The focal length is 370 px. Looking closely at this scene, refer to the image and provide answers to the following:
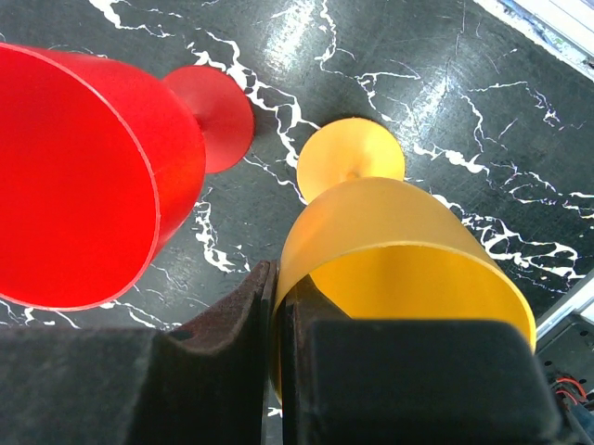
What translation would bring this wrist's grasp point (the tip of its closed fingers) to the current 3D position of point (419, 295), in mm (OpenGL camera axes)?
(61, -13, -9)

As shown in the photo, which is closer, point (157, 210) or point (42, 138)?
point (157, 210)

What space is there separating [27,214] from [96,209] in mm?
27

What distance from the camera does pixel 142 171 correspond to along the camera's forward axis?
0.187 meters

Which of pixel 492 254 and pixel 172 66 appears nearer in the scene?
pixel 172 66

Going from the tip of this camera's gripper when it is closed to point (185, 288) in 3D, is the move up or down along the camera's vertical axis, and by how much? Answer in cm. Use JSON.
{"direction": "down", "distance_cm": 3.8}

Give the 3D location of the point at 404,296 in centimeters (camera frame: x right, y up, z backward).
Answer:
(4.8, -3.1, -16.3)

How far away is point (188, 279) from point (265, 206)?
9.8 centimetres

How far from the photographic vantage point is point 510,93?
0.236 meters

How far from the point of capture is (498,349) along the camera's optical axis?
0.106ft

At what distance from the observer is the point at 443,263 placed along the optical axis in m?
0.156

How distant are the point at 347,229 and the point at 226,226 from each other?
0.648ft

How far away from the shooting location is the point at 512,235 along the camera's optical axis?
0.277 meters

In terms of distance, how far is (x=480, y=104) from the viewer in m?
0.240

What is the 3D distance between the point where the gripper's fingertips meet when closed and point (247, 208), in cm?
14.1

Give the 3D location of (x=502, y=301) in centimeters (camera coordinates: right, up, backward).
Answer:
(6.6, -2.4, -11.7)

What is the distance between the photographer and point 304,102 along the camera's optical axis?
0.248 metres

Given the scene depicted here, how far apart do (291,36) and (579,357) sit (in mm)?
353

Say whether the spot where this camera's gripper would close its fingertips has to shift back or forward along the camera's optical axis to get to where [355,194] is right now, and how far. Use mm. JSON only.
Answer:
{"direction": "back", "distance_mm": 19}

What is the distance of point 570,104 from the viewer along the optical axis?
237 mm

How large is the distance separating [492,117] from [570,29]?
0.207ft

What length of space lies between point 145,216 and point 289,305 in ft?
0.327

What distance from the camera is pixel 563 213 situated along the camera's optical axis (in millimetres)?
267

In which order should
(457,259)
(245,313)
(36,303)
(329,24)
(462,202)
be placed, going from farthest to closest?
(462,202)
(329,24)
(457,259)
(36,303)
(245,313)

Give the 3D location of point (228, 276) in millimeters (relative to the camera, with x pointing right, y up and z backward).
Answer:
(-59, -43, -311)

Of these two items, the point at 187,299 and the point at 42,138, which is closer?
the point at 42,138

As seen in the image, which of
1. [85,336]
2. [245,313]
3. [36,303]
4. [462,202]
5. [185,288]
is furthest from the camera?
[185,288]
